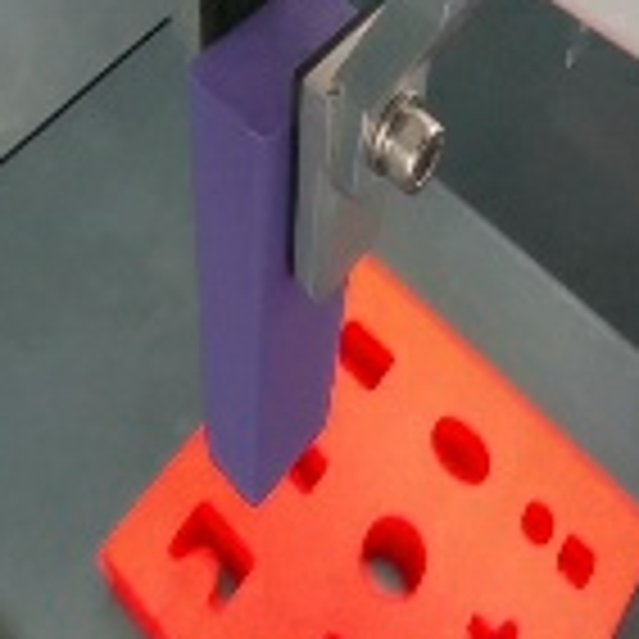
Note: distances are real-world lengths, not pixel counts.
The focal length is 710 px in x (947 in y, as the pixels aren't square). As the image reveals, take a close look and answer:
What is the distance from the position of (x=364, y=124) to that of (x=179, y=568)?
0.997 feet

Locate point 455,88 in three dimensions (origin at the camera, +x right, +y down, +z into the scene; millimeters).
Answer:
(103, -133, 556)

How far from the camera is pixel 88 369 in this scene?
48.4 cm

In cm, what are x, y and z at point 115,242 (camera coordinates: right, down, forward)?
(-15.7, -4.4, 53.3)

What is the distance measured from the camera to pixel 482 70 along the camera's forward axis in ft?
1.77

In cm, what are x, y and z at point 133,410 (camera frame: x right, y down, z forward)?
(-12.8, 4.7, 47.5)

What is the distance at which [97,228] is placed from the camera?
536mm

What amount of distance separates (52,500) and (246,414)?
1.005 feet

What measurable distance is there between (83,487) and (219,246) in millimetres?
333

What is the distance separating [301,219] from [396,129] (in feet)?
0.10

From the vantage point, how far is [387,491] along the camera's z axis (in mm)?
418

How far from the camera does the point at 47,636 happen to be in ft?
1.33

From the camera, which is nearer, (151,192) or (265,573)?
(265,573)

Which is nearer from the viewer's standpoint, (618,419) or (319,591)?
(319,591)

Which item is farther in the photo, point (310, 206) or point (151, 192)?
point (151, 192)

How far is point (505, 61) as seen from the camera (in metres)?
0.53

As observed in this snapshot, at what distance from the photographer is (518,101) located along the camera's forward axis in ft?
1.74

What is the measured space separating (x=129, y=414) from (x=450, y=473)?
216mm

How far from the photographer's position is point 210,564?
38.6 centimetres

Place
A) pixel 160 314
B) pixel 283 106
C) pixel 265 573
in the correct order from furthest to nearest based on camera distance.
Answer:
1. pixel 160 314
2. pixel 265 573
3. pixel 283 106

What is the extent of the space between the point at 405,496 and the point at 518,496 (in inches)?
2.65

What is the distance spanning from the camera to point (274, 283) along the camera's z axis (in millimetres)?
158

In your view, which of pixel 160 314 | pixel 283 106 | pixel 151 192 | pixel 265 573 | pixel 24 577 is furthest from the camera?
pixel 151 192
